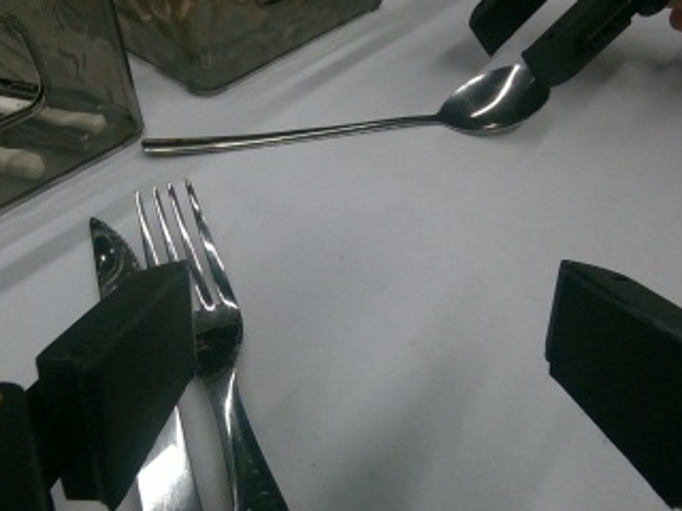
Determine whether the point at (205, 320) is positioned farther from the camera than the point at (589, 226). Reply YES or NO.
NO

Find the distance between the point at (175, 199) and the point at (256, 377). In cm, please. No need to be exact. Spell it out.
eight centimetres

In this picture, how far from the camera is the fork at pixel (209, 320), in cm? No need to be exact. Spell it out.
fourteen centimetres

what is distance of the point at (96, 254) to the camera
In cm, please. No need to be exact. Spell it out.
fifteen centimetres

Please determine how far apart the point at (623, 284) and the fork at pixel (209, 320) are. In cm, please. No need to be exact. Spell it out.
eleven centimetres

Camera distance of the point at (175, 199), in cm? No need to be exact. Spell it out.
seventeen centimetres

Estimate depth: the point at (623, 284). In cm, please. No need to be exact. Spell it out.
eight centimetres

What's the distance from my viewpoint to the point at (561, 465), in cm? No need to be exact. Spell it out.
thirteen centimetres

